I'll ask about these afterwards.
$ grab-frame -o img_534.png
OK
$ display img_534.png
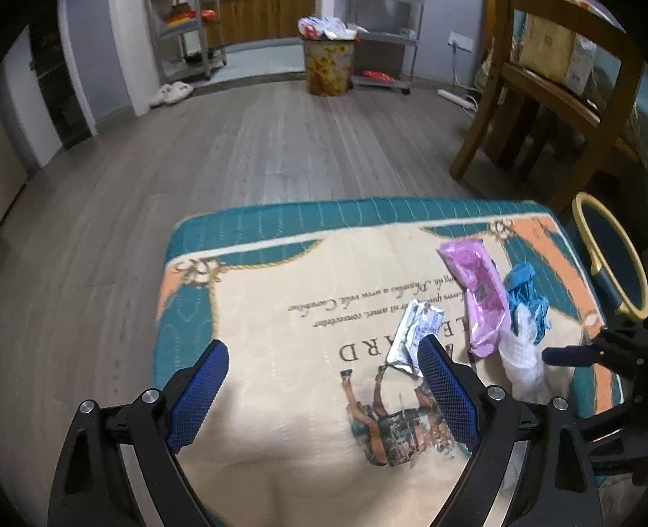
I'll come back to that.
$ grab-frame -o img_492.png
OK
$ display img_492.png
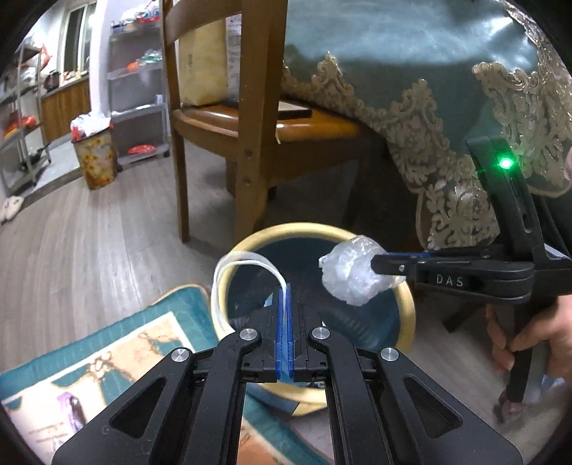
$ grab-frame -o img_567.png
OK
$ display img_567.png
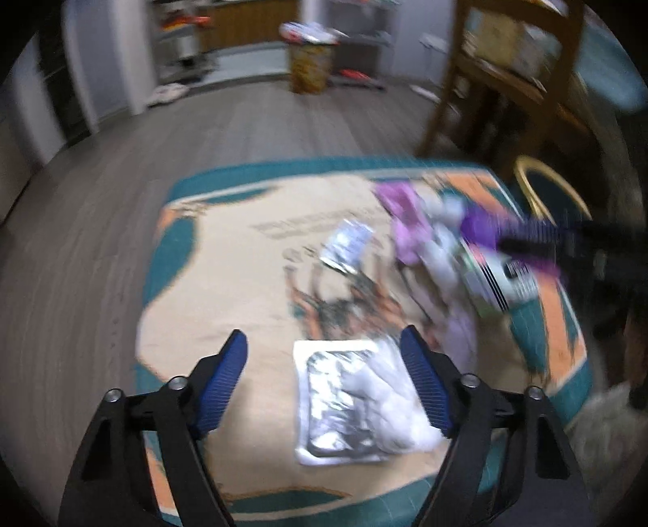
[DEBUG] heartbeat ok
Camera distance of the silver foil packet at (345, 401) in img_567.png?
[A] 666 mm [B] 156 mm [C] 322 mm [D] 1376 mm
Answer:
B
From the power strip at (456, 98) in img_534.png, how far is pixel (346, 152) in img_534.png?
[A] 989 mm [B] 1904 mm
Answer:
A
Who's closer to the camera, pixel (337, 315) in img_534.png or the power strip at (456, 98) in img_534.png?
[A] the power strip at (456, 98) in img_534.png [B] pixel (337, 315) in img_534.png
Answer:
B
